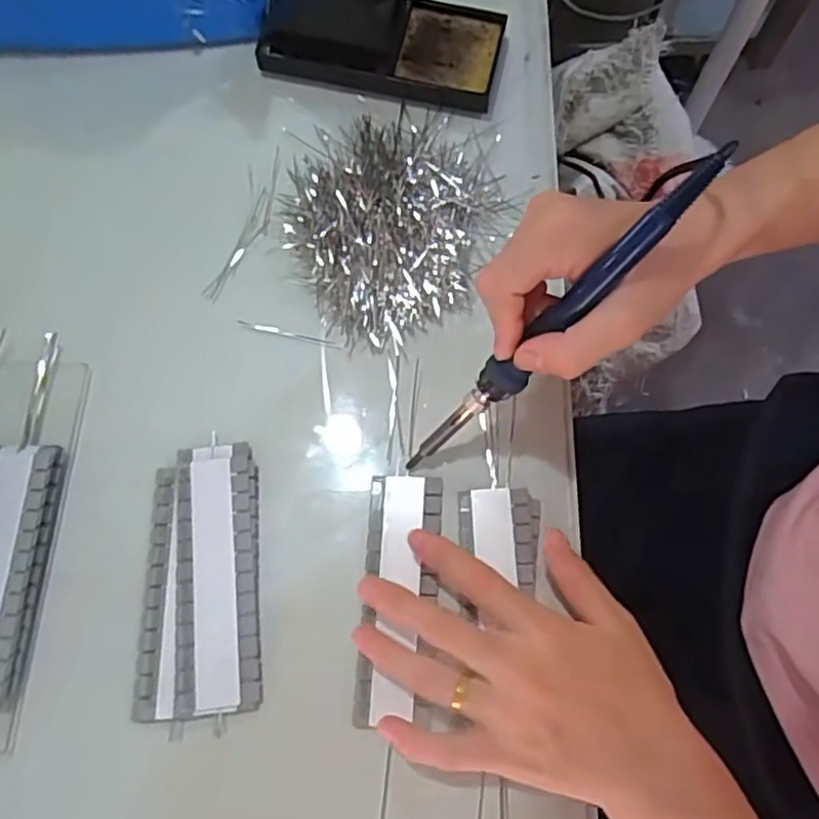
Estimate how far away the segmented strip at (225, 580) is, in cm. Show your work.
Edges: (218, 446), (223, 716)
Real size ≈ 14.1 cm
Apparent size = √((223 − 218)² + (716 − 446)²) = 270 px
Focal length ≈ 690 px
Distance = focal length × real size / apparent size = 690 × 14.1 / 270 = 36.0 cm
